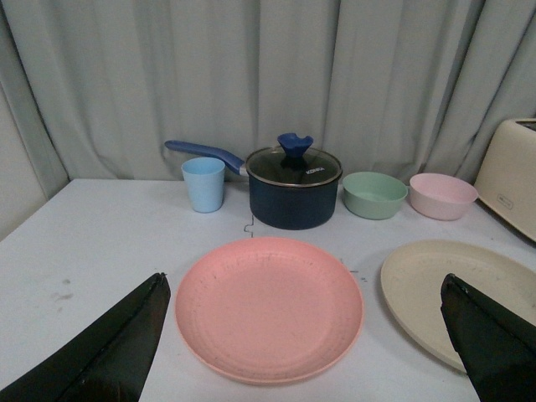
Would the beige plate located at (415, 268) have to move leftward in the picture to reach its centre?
Yes.
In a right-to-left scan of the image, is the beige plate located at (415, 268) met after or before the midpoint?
Before.
